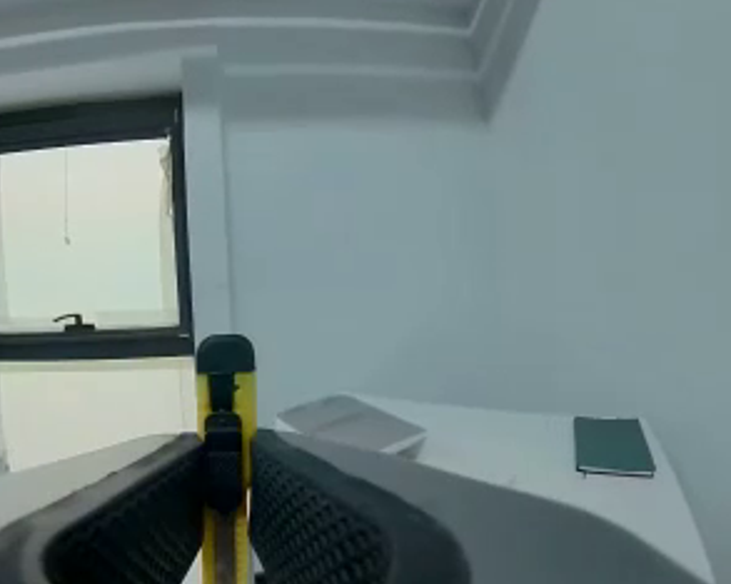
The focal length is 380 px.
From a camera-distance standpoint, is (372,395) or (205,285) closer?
(205,285)

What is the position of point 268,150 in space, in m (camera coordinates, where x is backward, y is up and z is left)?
(-1.026, 0.412, 0.269)

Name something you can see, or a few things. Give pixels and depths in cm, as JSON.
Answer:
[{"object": "box", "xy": [350, 425], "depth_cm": 75.2}, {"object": "yellow utility knife", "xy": [223, 537], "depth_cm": 9.9}]

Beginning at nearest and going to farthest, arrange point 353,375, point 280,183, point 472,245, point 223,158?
point 223,158
point 280,183
point 353,375
point 472,245

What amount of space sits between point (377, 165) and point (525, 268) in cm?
57.0

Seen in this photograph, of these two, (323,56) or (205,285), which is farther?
(323,56)

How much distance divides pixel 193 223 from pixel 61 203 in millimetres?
617

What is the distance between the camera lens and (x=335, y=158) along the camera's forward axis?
3.633 ft

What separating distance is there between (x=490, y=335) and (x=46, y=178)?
1683mm

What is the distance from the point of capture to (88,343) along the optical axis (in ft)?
3.51

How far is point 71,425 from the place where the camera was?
1.10 meters

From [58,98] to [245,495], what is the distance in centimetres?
143.9

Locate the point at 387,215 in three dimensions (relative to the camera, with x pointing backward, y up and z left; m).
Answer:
(-1.185, 0.233, -0.074)

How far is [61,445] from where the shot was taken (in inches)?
42.94

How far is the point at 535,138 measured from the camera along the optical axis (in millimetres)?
1122

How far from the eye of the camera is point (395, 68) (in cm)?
116.8

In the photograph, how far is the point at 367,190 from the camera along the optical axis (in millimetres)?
1154

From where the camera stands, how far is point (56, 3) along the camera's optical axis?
26.76 inches
